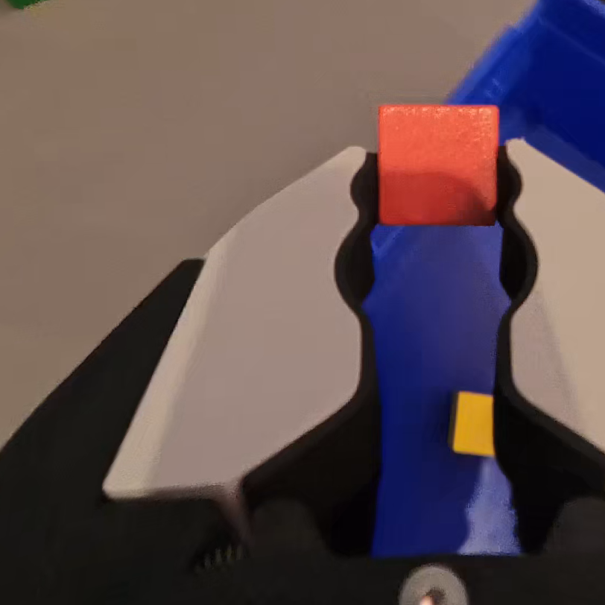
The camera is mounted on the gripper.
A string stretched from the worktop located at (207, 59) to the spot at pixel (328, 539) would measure 257 mm.
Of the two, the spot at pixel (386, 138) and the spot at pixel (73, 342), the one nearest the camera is the spot at pixel (386, 138).
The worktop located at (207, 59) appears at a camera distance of 344 mm.
